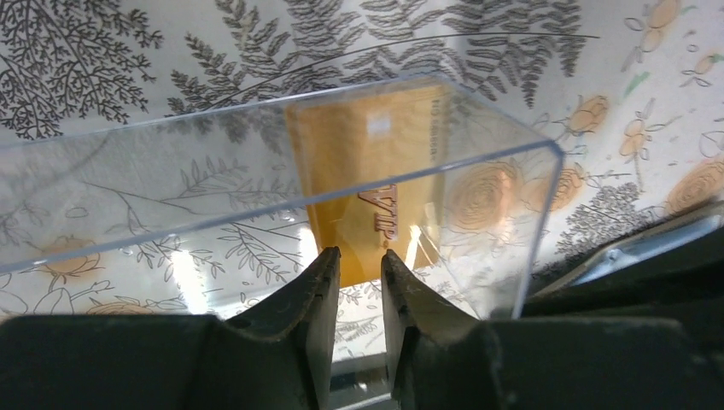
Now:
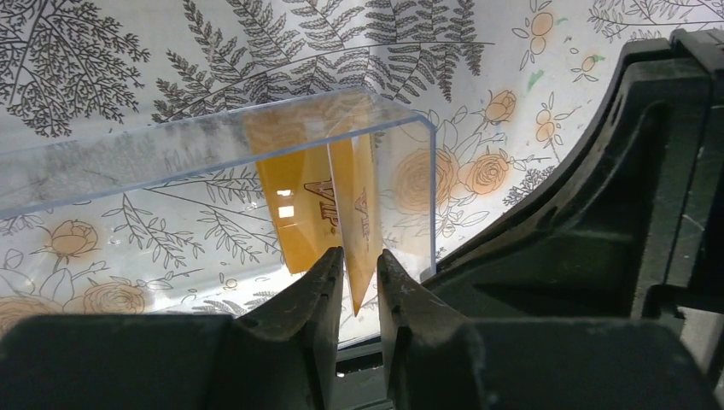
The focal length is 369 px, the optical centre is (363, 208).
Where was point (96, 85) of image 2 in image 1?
[93, 77]
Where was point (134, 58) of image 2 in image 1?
[142, 43]
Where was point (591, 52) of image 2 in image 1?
[712, 51]
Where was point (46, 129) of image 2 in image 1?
[30, 131]
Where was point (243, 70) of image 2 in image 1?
[284, 62]
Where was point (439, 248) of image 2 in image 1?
[485, 269]
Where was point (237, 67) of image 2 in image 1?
[276, 58]
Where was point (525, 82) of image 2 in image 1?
[624, 86]
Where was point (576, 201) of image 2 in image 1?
moved
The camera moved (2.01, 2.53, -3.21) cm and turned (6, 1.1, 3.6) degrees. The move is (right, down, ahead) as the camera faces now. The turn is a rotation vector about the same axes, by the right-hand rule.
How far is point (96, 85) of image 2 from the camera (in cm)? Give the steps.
Match in image 1: (93, 77)
Lens distortion: small
Corrected for the turn = (93, 77) rotated by (-6, -1.1, -3.6) degrees = (84, 134)
Parallax in y = 134 - 85 = 49 px
Pixels from centre = 134 - 208 = -74 px
Depth = (focal length * move down - pixels from centre * move ahead) / parallax = (369 * 2.53 - (-74) * (-3.21)) / 49 = (933.57 - 237.54) / 49 = 696.03 / 49 = 14.2 cm
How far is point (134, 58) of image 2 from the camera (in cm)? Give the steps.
Match in image 1: (142, 43)
Lens distortion: small
Corrected for the turn = (142, 43) rotated by (-6, -1.1, -3.6) degrees = (132, 100)
Parallax in y = 100 - 58 = 42 px
Pixels from centre = 100 - 208 = -108 px
Depth = (focal length * move down - pixels from centre * move ahead) / parallax = (369 * 2.53 - (-108) * (-3.21)) / 42 = (933.57 - 346.68) / 42 = 586.89 / 42 = 14.0 cm
